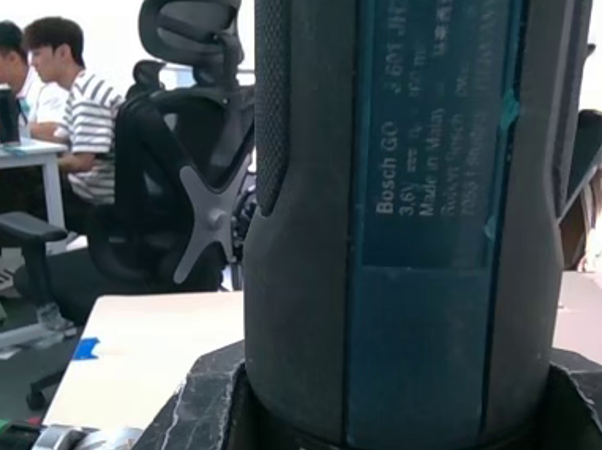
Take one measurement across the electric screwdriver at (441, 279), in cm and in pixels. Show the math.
Real size ≈ 3.4 cm
Endpoints: (245, 274), (557, 283)
Size in the image = √((557 − 245)² + (283 − 274)²) = 312 px
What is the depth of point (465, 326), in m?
0.063
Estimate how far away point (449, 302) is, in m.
0.062
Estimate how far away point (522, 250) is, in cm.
6.3
